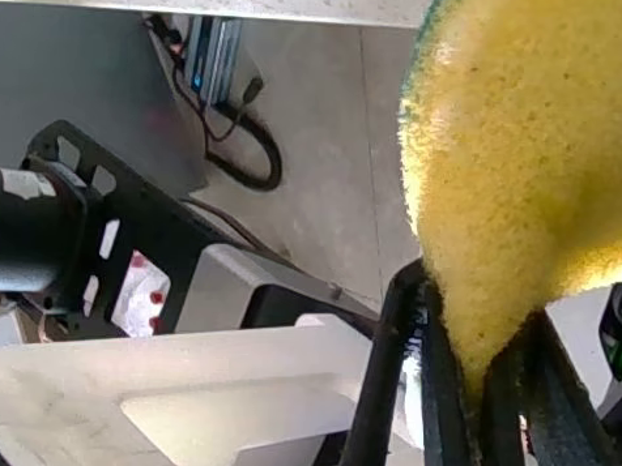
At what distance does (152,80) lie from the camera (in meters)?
2.030

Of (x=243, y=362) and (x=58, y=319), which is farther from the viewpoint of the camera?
(x=58, y=319)

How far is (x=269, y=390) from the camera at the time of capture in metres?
0.381

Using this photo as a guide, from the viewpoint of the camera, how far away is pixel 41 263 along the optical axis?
59.1 centimetres

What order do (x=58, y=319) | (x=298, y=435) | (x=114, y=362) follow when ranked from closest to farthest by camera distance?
(x=114, y=362) < (x=298, y=435) < (x=58, y=319)

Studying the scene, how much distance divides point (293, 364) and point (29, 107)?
1.543 metres

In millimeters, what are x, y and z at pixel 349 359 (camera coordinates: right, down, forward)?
(21, 66, 435)

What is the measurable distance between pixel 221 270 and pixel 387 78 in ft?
3.552

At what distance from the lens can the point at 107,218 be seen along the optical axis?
0.607 metres

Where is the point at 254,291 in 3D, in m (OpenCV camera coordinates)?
(-0.032, 0.035, 0.501)

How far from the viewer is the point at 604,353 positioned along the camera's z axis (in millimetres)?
1056

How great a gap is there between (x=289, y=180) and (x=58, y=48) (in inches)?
22.01

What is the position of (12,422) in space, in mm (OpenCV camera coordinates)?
(-96, 62, 275)

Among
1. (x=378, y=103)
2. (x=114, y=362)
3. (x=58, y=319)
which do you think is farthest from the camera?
(x=378, y=103)

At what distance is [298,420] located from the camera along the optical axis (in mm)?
402

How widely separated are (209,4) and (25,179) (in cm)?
23.1

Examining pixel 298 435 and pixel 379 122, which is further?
pixel 379 122

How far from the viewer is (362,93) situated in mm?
1608

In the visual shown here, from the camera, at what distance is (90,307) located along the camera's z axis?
62.0 cm

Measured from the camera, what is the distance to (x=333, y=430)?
423mm

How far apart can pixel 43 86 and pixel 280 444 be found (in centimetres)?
158.1

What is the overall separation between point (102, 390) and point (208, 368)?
59mm
